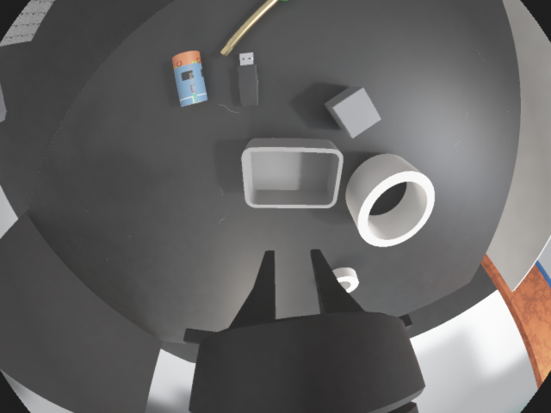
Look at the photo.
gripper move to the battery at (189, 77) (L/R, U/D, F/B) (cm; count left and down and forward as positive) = [8.2, -10.2, 9.5]
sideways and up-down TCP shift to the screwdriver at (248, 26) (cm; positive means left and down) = [3.1, -14.7]
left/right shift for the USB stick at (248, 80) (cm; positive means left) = 3.2
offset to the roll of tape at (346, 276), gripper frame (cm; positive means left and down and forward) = [-10.4, 16.6, 10.5]
